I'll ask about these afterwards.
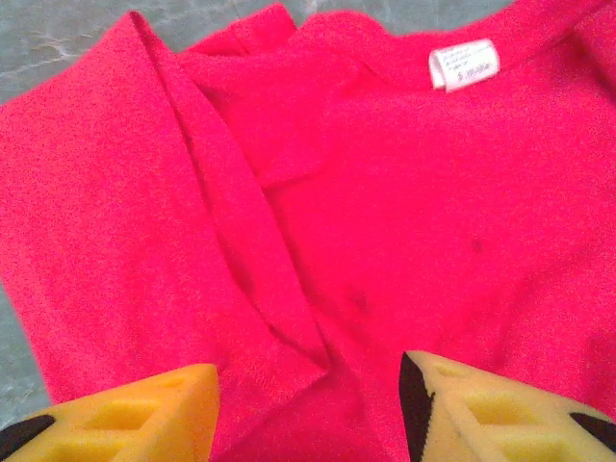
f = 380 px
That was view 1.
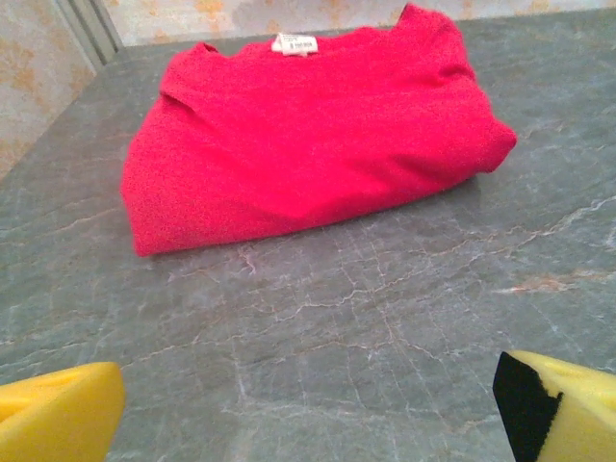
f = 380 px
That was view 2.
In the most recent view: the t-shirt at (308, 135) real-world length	21.4 cm
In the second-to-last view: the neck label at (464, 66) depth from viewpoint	17.4 cm
